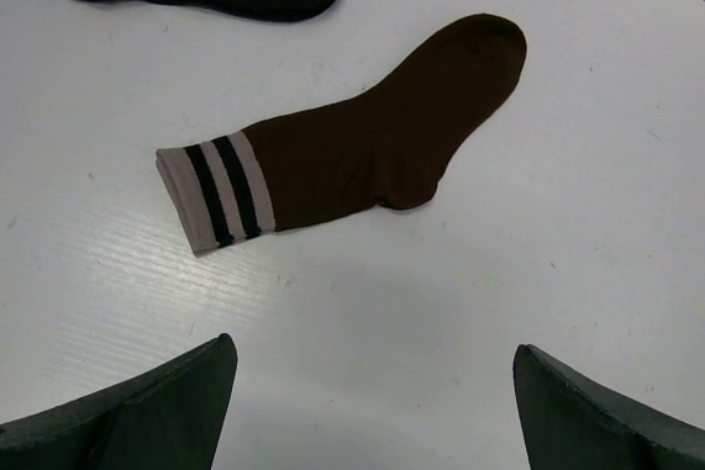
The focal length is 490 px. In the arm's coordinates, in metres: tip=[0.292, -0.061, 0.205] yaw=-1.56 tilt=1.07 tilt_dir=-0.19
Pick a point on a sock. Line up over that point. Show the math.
Sock: pixel (316, 165)
Spot straight below the gripper: (289, 361)
Gap right in the picture ≈ 0.011 m
Gap up in the picture ≈ 0.138 m
Picture right, in the arm's axes = (cos(yaw), sin(yaw)) = (cos(-1.56), sin(-1.56)) = (0.011, -1.000)
Picture up, in the arm's axes = (-sin(yaw), cos(yaw)) = (1.000, 0.011)
Move = gap right · picture right + gap up · picture up = 0.011 · (0.011, -1.000) + 0.138 · (1.000, 0.011) = (0.138, -0.009) m
New position = tip + move = (0.292, -0.061) + (0.138, -0.009) = (0.430, -0.070) m
Length of the move = √(0.138² + (-0.009)²) = 0.138 m
Already lined up (within 0.02 m)? 0.138 ≥ 0.02, so no
